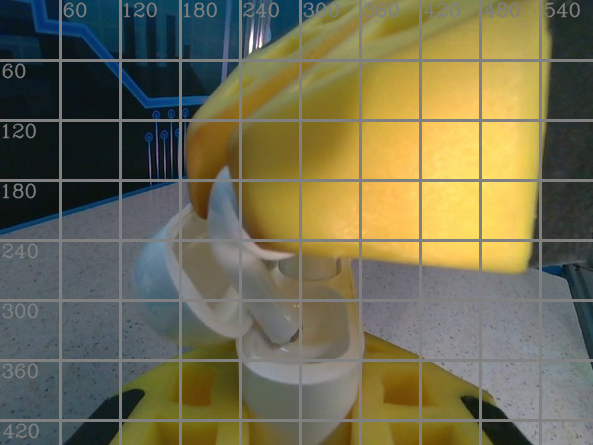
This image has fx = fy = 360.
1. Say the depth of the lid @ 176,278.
approx. 4.9 centimetres
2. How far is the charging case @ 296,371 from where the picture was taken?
approx. 5.3 centimetres
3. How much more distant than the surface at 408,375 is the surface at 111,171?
approx. 56.2 centimetres
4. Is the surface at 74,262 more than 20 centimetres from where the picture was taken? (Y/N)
Y
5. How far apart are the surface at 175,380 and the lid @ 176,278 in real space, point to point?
approx. 3.0 centimetres
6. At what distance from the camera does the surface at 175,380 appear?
approx. 6.7 centimetres
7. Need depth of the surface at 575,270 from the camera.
approx. 63.0 centimetres
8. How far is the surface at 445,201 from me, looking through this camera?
approx. 4.0 centimetres
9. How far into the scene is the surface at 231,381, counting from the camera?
approx. 6.6 centimetres
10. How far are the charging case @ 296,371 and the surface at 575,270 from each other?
approx. 76.1 centimetres
